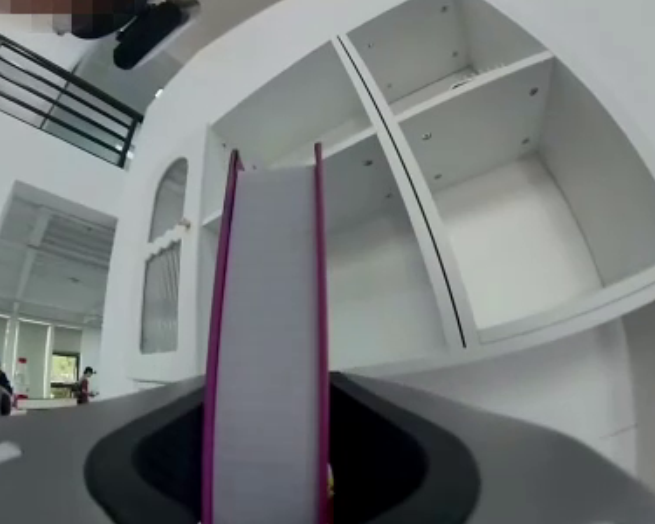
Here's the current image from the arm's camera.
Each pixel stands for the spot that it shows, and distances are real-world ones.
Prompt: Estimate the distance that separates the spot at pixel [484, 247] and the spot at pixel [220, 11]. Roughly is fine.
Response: 301 centimetres

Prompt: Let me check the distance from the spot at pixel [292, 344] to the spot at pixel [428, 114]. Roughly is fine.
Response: 39 centimetres

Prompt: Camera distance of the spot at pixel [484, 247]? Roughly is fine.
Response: 49 centimetres

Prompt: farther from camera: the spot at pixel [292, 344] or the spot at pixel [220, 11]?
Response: the spot at pixel [220, 11]

